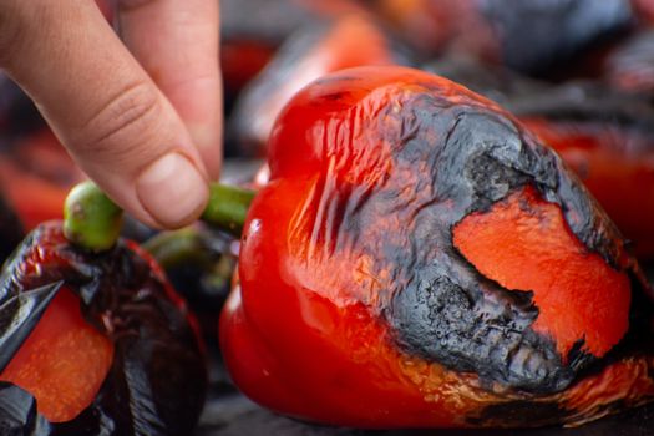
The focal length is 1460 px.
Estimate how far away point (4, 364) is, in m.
0.280
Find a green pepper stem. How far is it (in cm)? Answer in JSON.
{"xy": [106, 217], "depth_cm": 30.2}
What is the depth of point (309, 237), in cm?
27.8
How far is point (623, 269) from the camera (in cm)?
28.8
